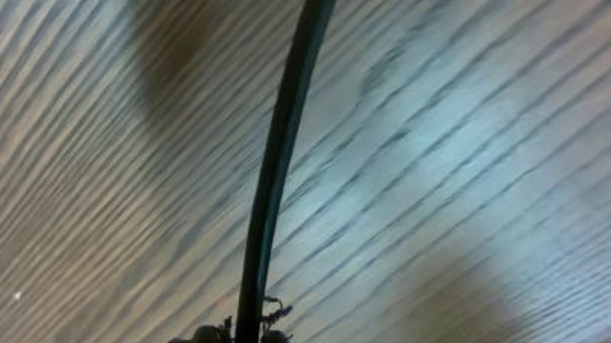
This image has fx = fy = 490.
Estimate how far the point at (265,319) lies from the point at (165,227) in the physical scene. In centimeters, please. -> About 5.5 cm
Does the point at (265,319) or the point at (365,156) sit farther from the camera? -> The point at (265,319)
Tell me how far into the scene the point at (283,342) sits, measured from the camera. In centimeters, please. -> About 8.4 cm
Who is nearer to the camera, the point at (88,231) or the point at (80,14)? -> The point at (80,14)
